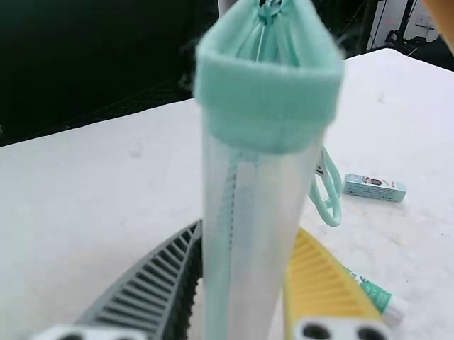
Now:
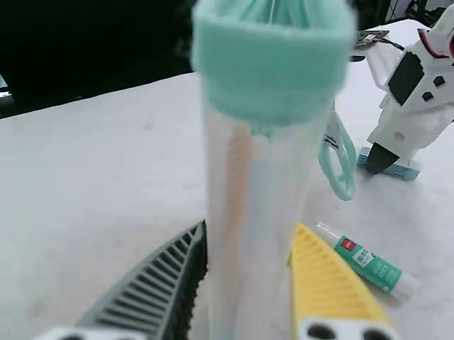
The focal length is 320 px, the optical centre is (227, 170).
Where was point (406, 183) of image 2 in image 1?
[393, 205]
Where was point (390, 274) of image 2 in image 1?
[379, 298]
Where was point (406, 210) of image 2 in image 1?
[393, 232]
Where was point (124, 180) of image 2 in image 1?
[112, 209]
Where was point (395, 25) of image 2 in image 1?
[376, 54]
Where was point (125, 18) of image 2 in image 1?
[116, 50]
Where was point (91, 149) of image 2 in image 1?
[79, 178]
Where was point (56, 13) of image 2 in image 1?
[47, 47]
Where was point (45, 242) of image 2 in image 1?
[30, 274]
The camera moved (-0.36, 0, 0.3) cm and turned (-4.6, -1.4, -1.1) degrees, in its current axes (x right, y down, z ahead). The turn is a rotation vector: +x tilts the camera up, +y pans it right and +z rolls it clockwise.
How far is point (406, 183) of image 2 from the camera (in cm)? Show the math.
Match in image 1: (393, 205)
Lens distortion: small
With the camera's turn undone = (393, 205) rotated by (4.6, 1.4, 1.1) degrees = (402, 183)
Disparity in x = 402 - 406 = -4 px, too small to triangulate
Depth ≈ 30.6 cm
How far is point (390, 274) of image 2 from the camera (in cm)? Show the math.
Match in image 1: (379, 298)
Lens distortion: small
With the camera's turn undone = (379, 298) rotated by (4.6, 1.4, 1.1) degrees = (382, 273)
Disparity in x = 382 - 390 = -8 px, too small to triangulate
Depth ≈ 22.1 cm
